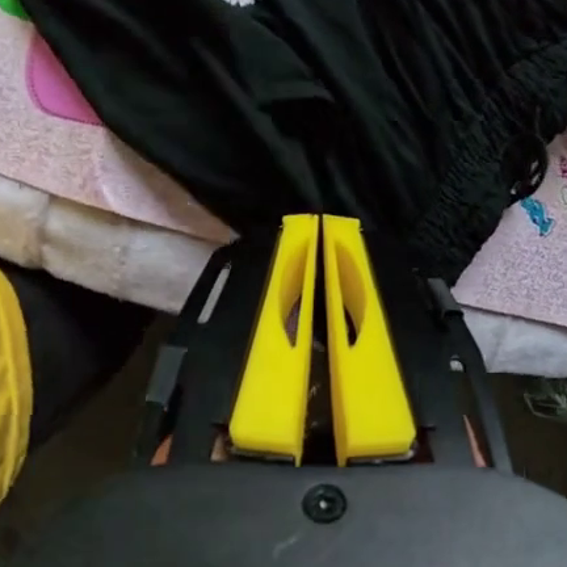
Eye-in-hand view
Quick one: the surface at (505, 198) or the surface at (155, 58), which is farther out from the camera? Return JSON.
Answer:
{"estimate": "surface at (505, 198)"}
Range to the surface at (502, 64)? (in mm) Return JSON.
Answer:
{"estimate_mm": 178}
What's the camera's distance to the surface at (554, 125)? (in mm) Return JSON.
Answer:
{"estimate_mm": 176}
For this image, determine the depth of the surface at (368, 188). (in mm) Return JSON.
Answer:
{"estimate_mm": 195}
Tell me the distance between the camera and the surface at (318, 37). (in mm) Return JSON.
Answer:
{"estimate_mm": 164}
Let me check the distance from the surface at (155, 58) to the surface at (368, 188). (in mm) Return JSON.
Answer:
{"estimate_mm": 137}
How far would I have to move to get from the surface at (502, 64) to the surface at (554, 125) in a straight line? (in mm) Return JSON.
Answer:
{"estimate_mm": 52}
